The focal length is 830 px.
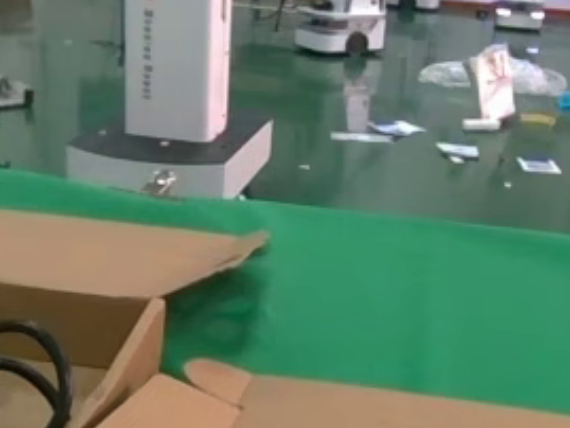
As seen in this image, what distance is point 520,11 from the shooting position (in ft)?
20.84

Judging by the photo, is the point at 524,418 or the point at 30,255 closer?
the point at 524,418

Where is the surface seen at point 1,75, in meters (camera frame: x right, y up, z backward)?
(-1.462, 0.717, -4.314)

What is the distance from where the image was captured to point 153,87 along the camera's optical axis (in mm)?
2637

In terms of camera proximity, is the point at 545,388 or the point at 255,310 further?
the point at 255,310

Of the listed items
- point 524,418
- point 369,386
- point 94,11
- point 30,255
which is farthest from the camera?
point 94,11

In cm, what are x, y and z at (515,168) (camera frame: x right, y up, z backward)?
(100.2, 19.8, -356.9)

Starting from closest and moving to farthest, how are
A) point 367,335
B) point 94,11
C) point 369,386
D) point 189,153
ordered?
point 369,386, point 367,335, point 189,153, point 94,11

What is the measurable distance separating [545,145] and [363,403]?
3.68 metres

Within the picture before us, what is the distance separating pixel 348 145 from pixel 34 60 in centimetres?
226.3

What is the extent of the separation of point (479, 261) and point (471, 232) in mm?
66

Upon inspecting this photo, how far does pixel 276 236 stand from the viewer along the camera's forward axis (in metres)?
0.73

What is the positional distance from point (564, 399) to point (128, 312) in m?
0.27

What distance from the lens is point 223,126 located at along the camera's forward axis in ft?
9.30

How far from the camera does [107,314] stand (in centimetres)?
50.5

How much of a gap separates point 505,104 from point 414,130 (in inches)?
26.00

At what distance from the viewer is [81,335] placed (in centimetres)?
51.2

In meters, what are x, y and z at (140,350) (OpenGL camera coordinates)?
(-0.076, -0.073, -0.447)

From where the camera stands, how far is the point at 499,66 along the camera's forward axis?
4.53m

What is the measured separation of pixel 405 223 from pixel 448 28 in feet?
19.43

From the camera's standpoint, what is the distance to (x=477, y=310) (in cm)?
61.7

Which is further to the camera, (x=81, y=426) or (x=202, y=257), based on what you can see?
(x=202, y=257)

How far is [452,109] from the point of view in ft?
14.62
